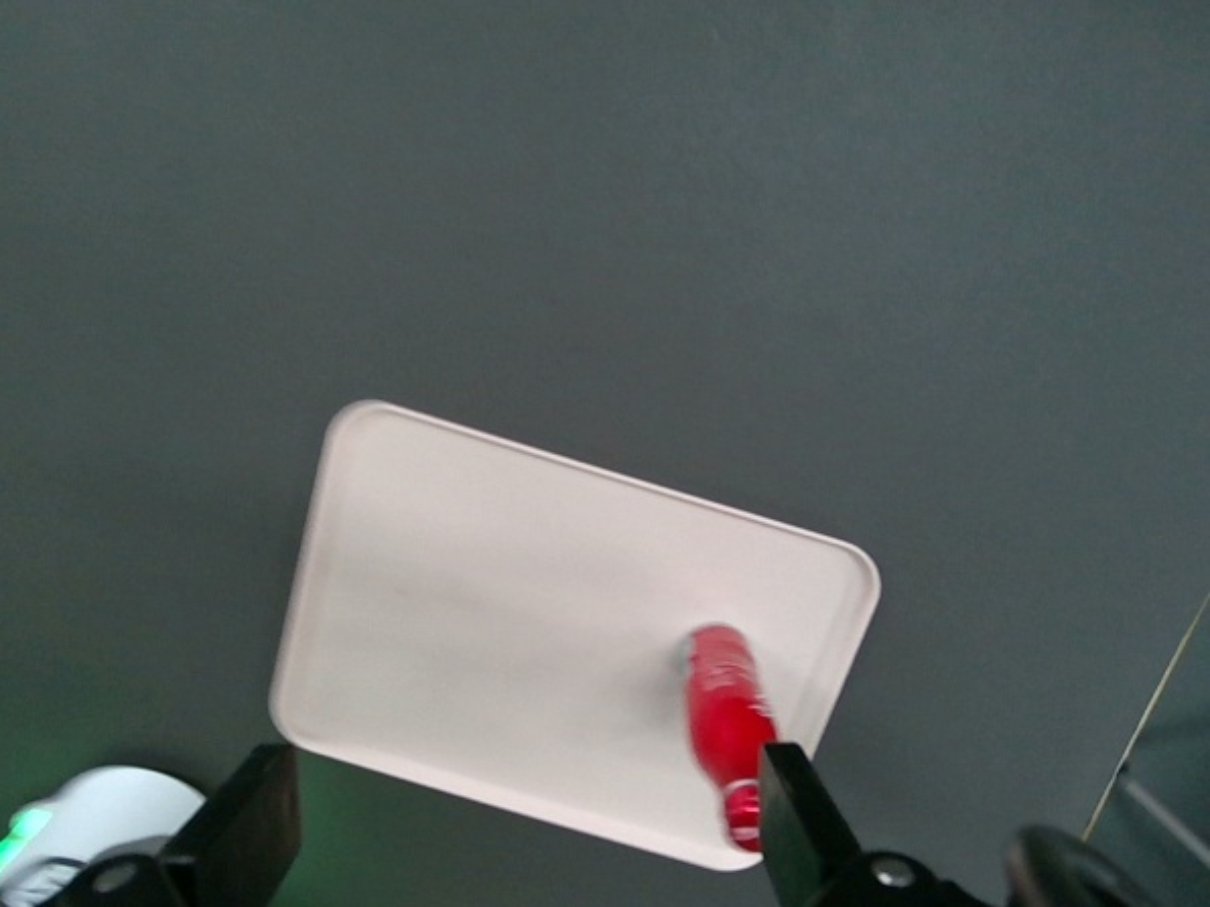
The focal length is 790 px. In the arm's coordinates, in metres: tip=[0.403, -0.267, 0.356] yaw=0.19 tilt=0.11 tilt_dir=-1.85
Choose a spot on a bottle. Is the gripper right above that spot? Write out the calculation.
Bottle: at (725, 729)
Going straight down, the gripper lands at: (584, 445)
Gap right in the image ≈ 0.076 m
Gap up in the image ≈ -0.130 m
Image right, in the arm's axes = (cos(yaw), sin(yaw)) = (cos(0.19), sin(0.19)) = (0.982, 0.189)
Image up, in the arm's axes = (-sin(yaw), cos(yaw)) = (-0.189, 0.982)
Move = gap right × image right + gap up × image up = 0.076 × (0.982, 0.189) + (-0.130) × (-0.189, 0.982) = (0.099, -0.113) m
Target = tip + move = (0.403, -0.267) + (0.099, -0.113) = (0.502, -0.380) m
Distance to move = √(0.099² + (-0.113)²) = 0.150 m
Lined up (within 0.02 m)? 0.150 ≥ 0.02, so no
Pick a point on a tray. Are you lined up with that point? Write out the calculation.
Tray: at (522, 630)
Going straight down, the gripper lands at: (584, 445)
Gap right in the image ≈ -0.045 m
Gap up in the image ≈ -0.126 m
Image right, in the arm's axes = (cos(yaw), sin(yaw)) = (cos(0.19), sin(0.19)) = (0.982, 0.189)
Image up, in the arm's axes = (-sin(yaw), cos(yaw)) = (-0.189, 0.982)
Move = gap right × image right + gap up × image up = -0.045 × (0.982, 0.189) + (-0.126) × (-0.189, 0.982) = (-0.020, -0.132) m
Target = tip + move = (0.403, -0.267) + (-0.020, -0.132) = (0.383, -0.399) m
Distance to move = √((-0.020)² + (-0.132)²) = 0.134 m
Lined up (within 0.02 m)? 0.134 ≥ 0.02, so no
